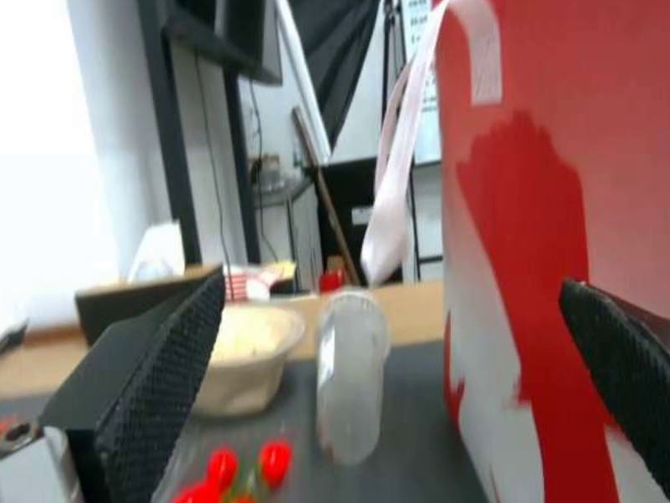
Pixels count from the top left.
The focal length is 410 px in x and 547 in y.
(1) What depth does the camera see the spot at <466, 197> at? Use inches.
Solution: From the lens, the spot at <466, 197> is about 9.3 inches away.
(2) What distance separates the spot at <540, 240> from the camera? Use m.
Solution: The distance between the lens and the spot at <540, 240> is 0.169 meters.
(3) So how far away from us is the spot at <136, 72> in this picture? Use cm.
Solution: Measured from the camera, the spot at <136, 72> is 91.8 centimeters away.
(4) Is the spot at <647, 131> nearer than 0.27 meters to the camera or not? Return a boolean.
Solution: True
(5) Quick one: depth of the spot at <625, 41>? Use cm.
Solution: Seen from the camera, the spot at <625, 41> lies at a depth of 11.8 centimeters.
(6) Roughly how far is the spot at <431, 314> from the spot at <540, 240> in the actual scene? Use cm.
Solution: The vector from the spot at <431, 314> to the spot at <540, 240> has a length of 48.3 centimeters.
